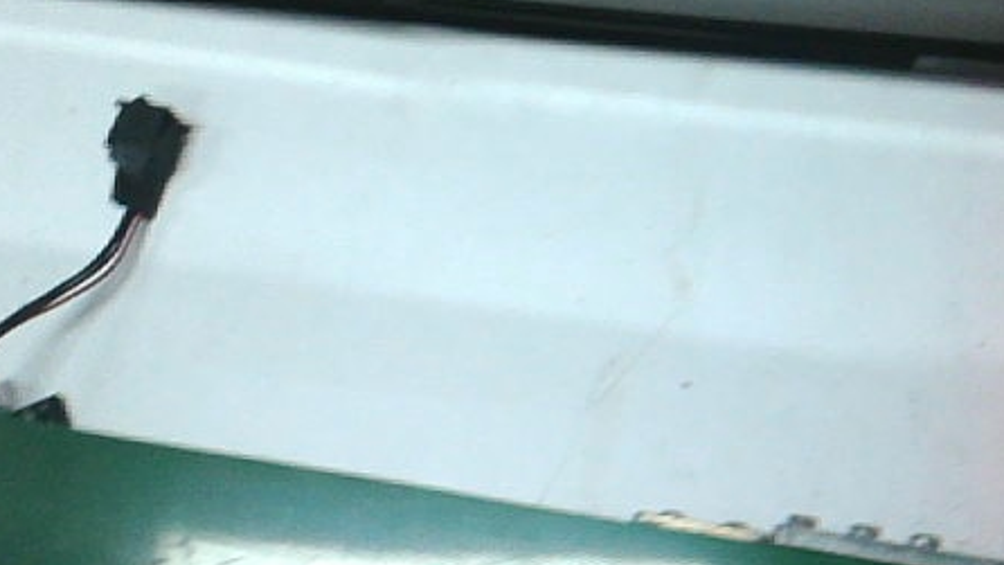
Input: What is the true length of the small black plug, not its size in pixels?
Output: 35 mm.
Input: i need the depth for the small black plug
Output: 375 mm.
